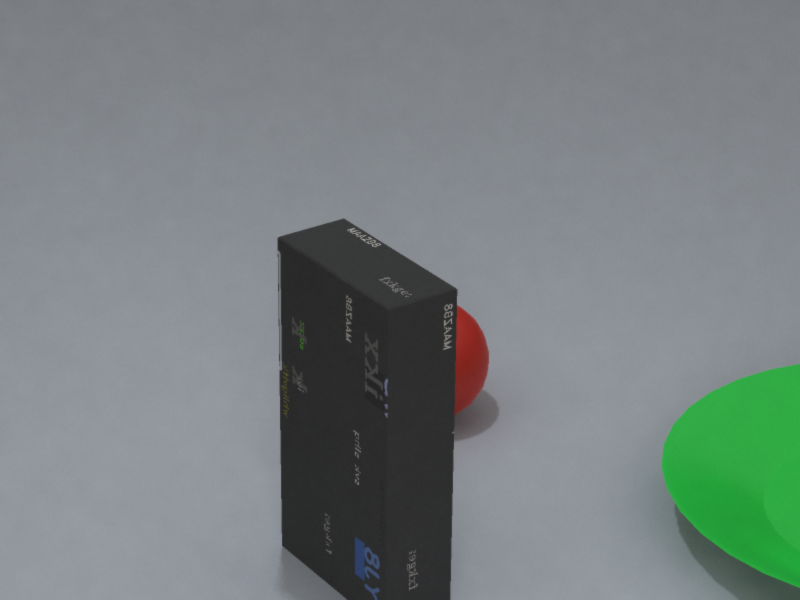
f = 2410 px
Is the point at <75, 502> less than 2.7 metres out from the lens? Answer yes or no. yes
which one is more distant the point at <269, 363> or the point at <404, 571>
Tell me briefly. the point at <269, 363>
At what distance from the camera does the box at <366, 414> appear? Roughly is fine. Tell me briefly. It's about 1.1 metres away.
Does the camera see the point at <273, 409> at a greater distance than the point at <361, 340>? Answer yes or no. yes
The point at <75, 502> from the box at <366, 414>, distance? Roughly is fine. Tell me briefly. Around 0.2 metres, point to point.
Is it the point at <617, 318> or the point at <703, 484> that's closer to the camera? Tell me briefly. Looks like the point at <703, 484>.
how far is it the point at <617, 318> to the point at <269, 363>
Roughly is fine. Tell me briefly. I'd say 0.2 metres.
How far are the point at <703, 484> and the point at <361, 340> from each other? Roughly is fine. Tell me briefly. That's roughly 0.2 metres.
